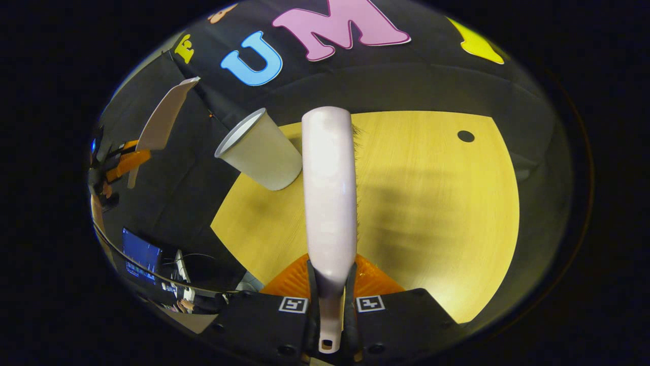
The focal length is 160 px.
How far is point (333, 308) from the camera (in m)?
0.103
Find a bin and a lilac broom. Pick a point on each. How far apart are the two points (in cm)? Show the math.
Bin: pixel (259, 150), depth ≈ 42.5 cm
Lilac broom: pixel (330, 188), depth ≈ 10.0 cm
Offset in the image plane ≈ 22.7 cm
Depth offset = 42.5 - 10.0 = 32.5 cm
Straight-line distance = √(offset in the image plane² + depth offset²) = √(22.7² + 32.5²) = 39.6 cm
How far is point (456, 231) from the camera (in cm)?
23.4
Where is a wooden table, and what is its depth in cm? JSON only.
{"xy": [436, 203], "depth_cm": 28.8}
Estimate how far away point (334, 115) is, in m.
0.100
